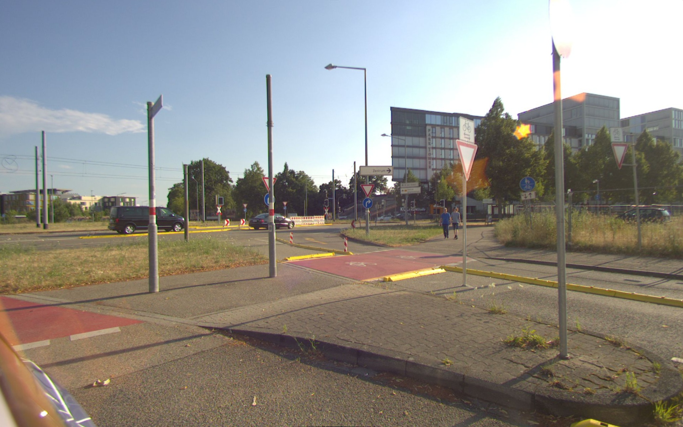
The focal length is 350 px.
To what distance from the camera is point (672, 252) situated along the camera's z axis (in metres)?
9.93

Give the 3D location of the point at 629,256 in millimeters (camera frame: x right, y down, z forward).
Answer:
(8372, 1233, 10121)

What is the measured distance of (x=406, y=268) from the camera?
9.19m

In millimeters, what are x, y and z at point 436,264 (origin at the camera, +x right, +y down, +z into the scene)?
(2800, 1427, 9917)

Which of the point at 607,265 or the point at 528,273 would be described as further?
the point at 607,265

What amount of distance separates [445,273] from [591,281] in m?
2.85

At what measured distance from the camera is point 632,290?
236 inches

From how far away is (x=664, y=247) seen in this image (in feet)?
33.5

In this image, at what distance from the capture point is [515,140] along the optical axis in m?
39.6

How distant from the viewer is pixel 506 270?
886 cm

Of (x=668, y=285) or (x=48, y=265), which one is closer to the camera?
(x=668, y=285)

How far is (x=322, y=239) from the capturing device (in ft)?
70.2

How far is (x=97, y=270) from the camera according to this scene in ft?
29.3

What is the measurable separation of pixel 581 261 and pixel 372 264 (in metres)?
5.69

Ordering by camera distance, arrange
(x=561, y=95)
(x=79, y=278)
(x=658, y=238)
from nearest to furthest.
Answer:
(x=561, y=95) → (x=79, y=278) → (x=658, y=238)

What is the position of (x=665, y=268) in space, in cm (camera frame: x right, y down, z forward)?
(768, 128, 828)

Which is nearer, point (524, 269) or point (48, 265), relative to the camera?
point (524, 269)

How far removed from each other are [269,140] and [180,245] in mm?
8329

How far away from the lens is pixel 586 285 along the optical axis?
21.2 feet

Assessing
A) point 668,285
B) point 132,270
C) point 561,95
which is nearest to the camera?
point 561,95

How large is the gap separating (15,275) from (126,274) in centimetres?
247

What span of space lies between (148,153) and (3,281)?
14.6ft

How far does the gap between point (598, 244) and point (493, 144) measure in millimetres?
31053
